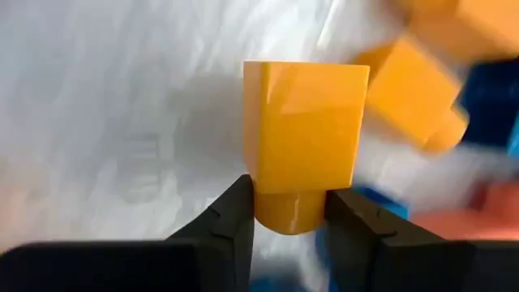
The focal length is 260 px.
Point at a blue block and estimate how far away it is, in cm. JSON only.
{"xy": [489, 96], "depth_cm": 13.3}
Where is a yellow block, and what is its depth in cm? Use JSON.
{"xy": [303, 96], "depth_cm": 7.3}
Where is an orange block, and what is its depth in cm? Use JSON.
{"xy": [467, 27], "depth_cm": 11.5}
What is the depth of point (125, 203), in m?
0.127
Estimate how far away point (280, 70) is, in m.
0.070
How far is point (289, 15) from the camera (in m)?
0.128
